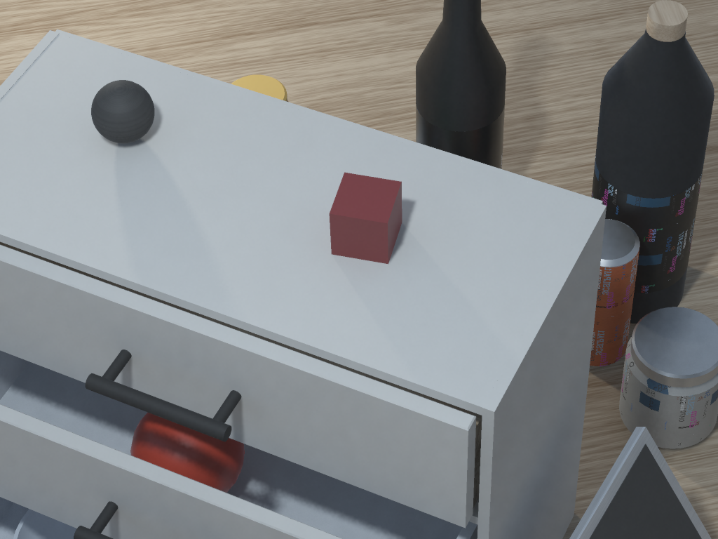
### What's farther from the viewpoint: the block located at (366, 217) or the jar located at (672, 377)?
The jar

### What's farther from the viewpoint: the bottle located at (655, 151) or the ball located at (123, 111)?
The bottle

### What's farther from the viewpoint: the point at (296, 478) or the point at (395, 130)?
The point at (395, 130)

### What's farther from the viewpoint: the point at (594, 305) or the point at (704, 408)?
The point at (704, 408)

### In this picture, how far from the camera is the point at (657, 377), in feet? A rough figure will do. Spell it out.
Five feet

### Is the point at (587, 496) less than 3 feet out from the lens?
No

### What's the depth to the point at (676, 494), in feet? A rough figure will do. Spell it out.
Four feet

